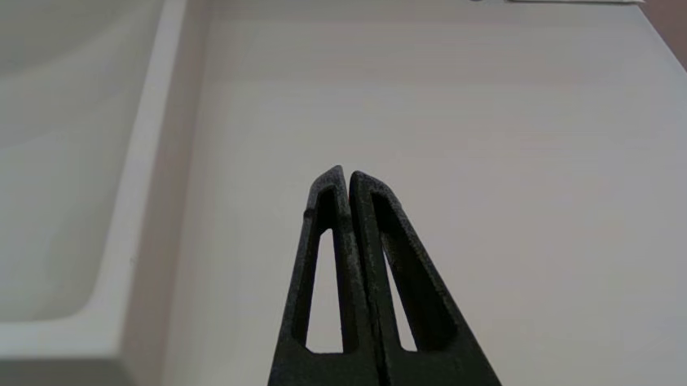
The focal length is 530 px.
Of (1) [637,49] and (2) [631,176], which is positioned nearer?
(2) [631,176]

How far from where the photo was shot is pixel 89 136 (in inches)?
14.50

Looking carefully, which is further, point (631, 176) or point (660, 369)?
point (631, 176)

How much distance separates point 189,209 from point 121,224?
0.069 metres

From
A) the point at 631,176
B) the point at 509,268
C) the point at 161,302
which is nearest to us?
the point at 161,302

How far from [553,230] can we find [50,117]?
0.371 metres

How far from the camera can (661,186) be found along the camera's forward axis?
13.39 inches

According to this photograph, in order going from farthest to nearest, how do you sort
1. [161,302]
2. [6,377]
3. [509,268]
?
[509,268]
[161,302]
[6,377]

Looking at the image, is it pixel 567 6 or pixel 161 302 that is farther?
pixel 567 6

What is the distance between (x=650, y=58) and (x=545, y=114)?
12.4cm

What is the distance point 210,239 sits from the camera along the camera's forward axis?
292mm

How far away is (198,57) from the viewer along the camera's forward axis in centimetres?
37.1

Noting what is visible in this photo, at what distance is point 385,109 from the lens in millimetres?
367

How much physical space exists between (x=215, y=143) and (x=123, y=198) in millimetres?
101

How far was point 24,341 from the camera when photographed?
0.193 m

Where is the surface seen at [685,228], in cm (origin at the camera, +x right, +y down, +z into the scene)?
(20.6, 2.2, 32.1)

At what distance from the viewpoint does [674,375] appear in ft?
0.855

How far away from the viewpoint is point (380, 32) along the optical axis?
42.3 cm

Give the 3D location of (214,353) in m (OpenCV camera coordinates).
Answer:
(-0.064, 0.080, 0.251)

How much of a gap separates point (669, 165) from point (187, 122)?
31.6 cm

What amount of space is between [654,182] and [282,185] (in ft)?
0.781

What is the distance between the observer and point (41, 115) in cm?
39.8

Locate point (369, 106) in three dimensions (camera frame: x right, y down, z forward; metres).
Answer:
(0.018, -0.060, 0.369)
